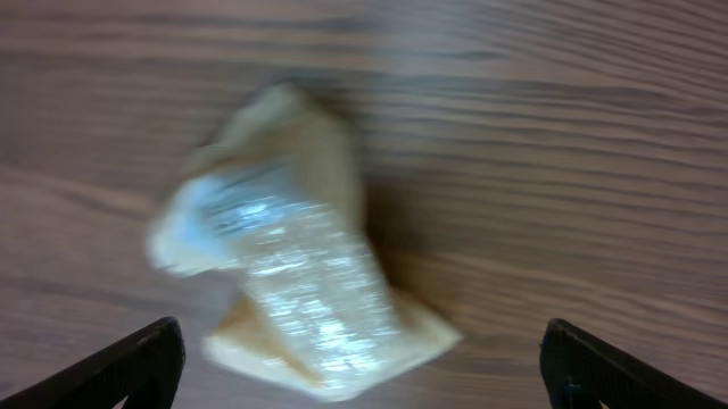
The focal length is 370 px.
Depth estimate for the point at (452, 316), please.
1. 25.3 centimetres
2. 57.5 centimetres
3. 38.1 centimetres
1.
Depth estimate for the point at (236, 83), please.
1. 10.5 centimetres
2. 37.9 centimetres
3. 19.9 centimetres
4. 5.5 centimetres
3.
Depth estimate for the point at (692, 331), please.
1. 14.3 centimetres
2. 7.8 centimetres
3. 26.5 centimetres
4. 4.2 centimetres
3.
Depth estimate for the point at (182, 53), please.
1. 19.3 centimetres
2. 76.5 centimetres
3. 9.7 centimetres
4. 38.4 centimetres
1.
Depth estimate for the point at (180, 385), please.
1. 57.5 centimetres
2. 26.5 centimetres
2.
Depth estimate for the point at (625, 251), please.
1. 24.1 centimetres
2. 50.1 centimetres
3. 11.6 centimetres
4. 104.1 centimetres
1.
